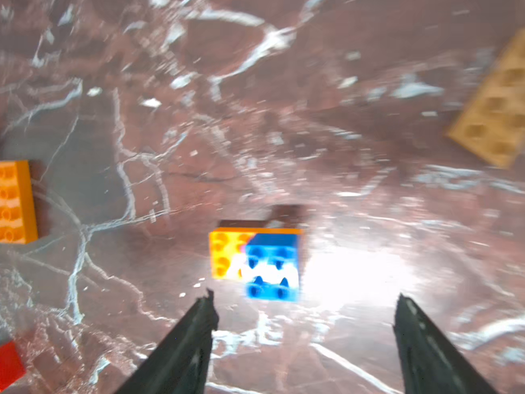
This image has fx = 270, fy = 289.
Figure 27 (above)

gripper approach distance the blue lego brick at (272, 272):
5.1 cm
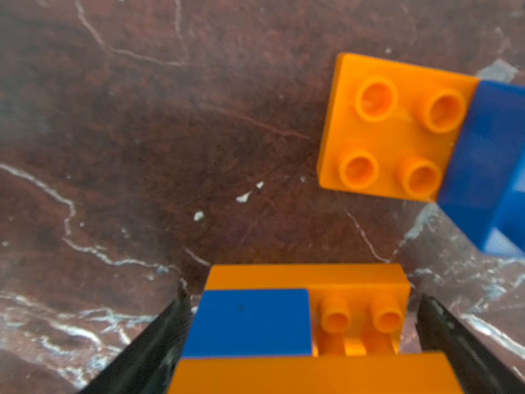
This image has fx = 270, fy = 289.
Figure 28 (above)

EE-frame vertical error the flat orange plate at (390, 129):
6.4 cm up
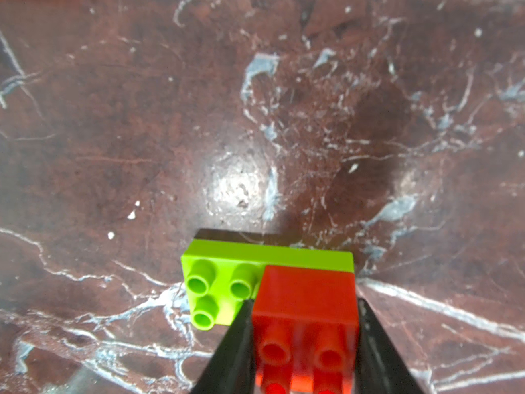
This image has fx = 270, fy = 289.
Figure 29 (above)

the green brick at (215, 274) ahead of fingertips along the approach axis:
1.0 cm
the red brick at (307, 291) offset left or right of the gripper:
0.1 cm to the right
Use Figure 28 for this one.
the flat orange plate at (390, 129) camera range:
6.5 cm
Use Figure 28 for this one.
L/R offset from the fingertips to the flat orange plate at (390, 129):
2.0 cm to the right
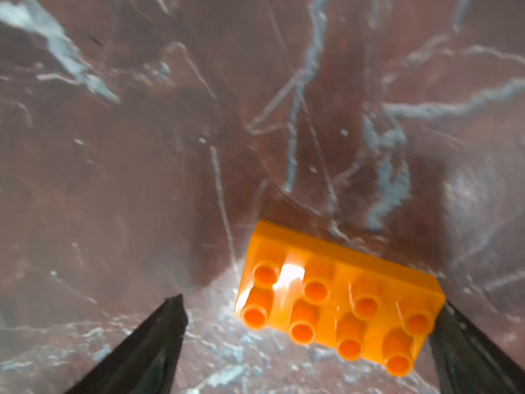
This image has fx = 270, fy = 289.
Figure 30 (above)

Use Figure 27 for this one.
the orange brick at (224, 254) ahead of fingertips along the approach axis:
7.5 cm
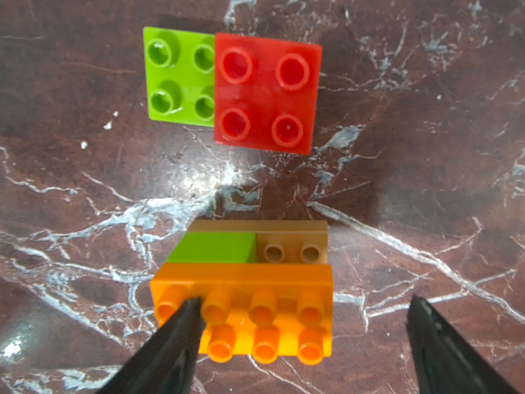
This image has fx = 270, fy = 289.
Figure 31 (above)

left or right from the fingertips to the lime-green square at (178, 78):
left
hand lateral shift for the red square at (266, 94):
1.2 cm to the left
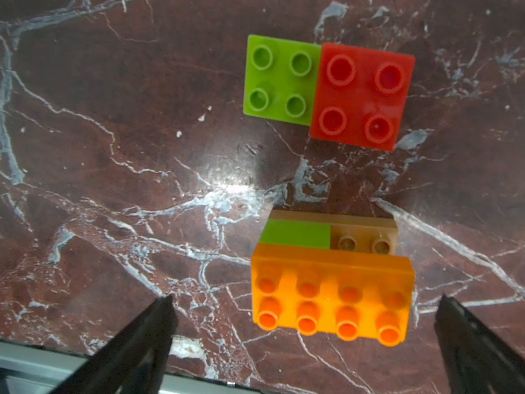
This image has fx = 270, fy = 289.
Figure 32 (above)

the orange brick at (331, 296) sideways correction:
1.0 cm to the right
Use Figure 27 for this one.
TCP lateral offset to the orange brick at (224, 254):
5.5 cm to the left
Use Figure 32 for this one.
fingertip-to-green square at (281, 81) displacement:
1.0 cm to the left; 6.3 cm up; 5.3 cm forward
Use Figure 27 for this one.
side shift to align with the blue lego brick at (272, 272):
1.9 cm to the left
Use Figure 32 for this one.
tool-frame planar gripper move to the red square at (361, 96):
2.0 cm to the right; 6.3 cm up
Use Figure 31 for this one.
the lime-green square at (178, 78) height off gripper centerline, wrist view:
6.7 cm up
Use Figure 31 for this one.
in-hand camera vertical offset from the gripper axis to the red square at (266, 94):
6.7 cm up
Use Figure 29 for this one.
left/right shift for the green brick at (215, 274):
3.4 cm to the left
